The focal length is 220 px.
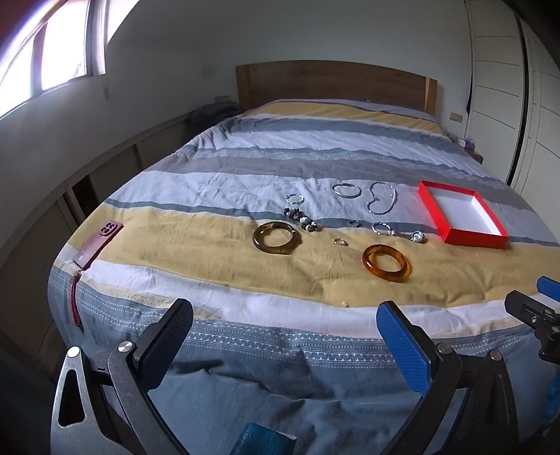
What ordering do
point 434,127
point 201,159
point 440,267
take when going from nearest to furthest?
1. point 440,267
2. point 201,159
3. point 434,127

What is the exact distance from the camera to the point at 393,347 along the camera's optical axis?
82 mm

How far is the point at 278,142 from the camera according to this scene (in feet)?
2.76

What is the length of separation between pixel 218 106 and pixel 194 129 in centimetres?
31.4

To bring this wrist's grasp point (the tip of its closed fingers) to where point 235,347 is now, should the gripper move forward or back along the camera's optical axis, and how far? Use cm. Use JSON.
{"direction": "forward", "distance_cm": 7.3}

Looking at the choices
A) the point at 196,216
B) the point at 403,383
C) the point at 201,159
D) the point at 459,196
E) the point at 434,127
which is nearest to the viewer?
the point at 403,383

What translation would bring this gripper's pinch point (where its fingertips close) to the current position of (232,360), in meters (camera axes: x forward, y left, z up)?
(0.062, 0.054, -0.092)

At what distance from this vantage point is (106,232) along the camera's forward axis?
0.41 meters

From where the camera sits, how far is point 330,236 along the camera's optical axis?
38.4cm

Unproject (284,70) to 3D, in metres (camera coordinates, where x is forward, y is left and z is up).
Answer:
(1.492, 0.005, 1.483)

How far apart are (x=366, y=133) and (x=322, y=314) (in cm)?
101.8

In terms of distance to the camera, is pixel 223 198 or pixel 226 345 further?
pixel 223 198

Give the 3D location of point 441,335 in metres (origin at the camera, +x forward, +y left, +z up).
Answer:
(0.208, -0.206, -0.128)

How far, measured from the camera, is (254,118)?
132.6cm

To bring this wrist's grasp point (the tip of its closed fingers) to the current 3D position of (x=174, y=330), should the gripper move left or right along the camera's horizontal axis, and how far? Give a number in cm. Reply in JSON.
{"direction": "left", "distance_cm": 4.9}

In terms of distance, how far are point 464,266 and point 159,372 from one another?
1.443 ft

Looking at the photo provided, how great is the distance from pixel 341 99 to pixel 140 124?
153.0 centimetres

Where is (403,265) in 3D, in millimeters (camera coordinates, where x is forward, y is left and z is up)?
(304, -188, -43)

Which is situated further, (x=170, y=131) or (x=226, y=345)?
(x=170, y=131)

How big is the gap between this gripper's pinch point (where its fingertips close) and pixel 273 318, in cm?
14.8

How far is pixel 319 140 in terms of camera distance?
0.83 meters

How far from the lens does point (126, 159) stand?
3.634ft

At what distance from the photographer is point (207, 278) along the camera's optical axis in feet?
1.03

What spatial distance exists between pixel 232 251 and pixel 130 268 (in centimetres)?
19.7

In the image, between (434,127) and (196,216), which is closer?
(196,216)

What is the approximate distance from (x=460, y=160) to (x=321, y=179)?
914mm

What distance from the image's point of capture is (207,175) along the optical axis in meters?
0.59
